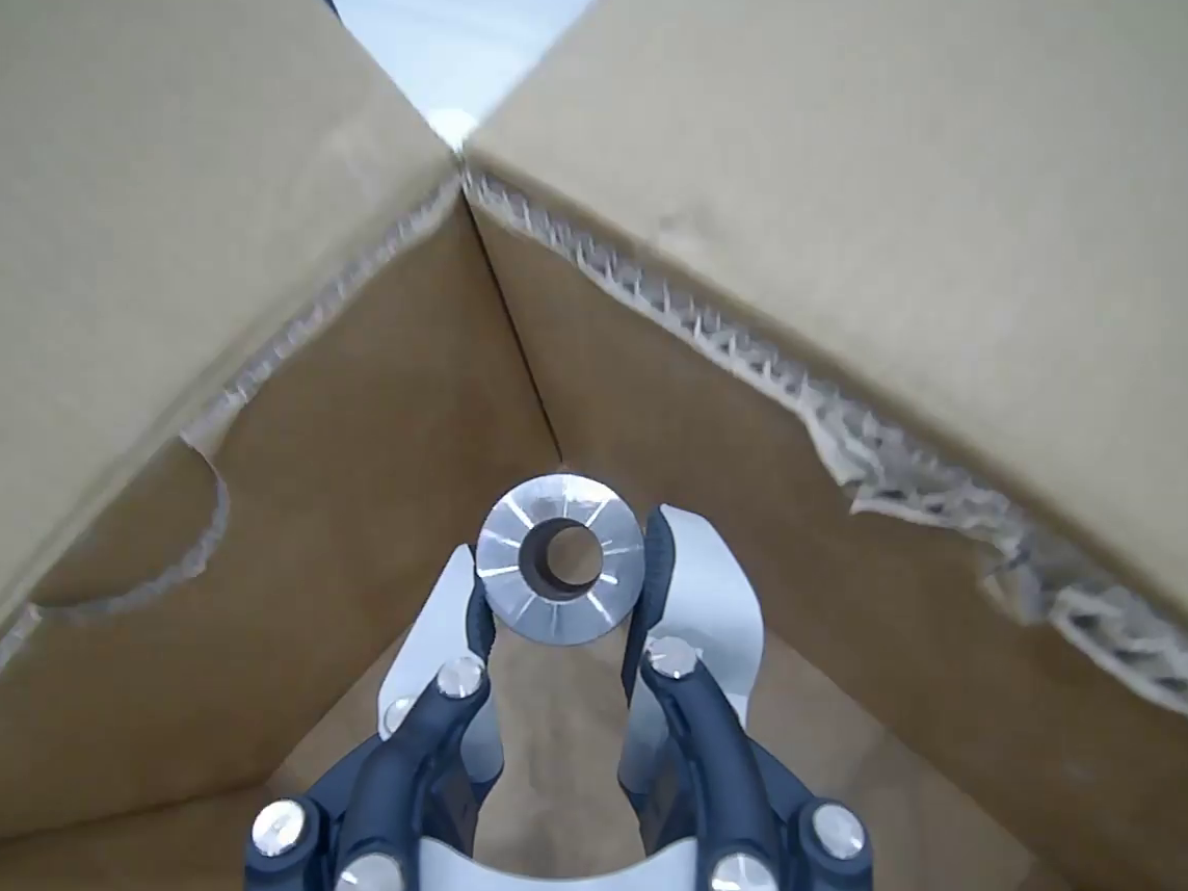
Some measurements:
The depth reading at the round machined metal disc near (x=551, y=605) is 108 millimetres.
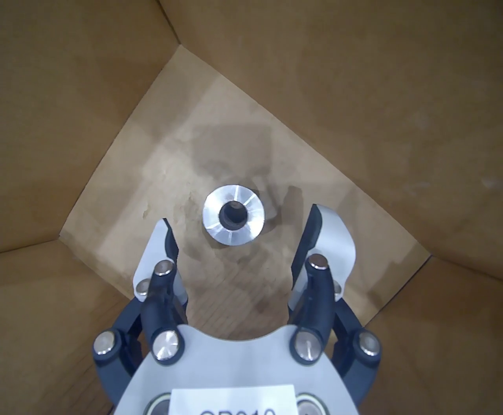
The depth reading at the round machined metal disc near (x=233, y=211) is 125 millimetres.
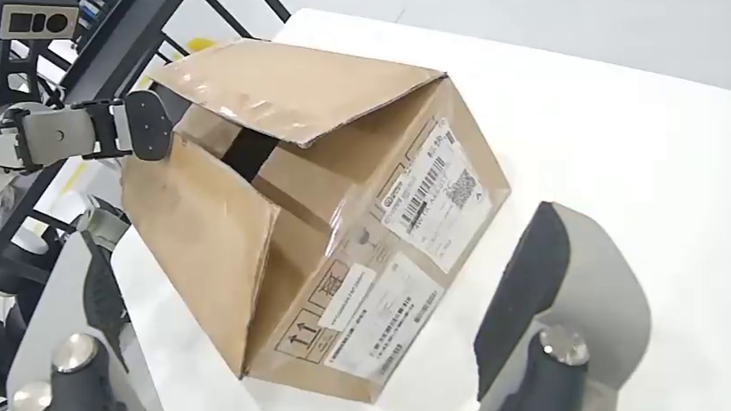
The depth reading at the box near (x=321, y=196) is 296 millimetres.
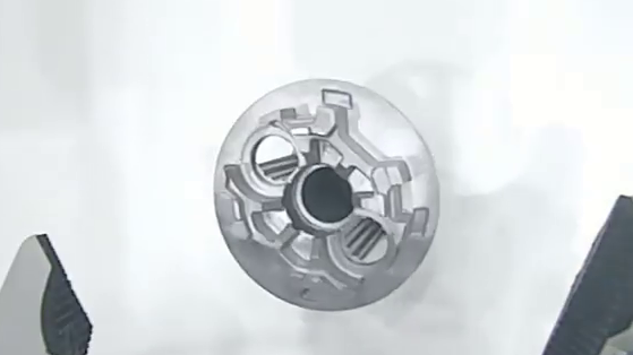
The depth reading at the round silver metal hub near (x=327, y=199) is 133 millimetres.
